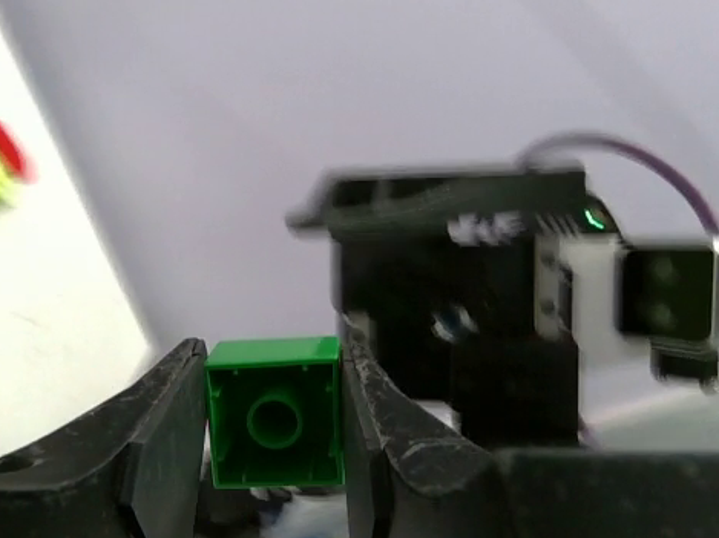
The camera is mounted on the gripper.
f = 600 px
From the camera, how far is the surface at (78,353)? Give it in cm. 53.1
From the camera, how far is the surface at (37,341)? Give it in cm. 47.4
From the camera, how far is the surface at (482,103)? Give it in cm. 76.3
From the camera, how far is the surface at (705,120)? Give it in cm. 78.8
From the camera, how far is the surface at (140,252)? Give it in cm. 77.4
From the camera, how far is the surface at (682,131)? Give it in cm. 79.0
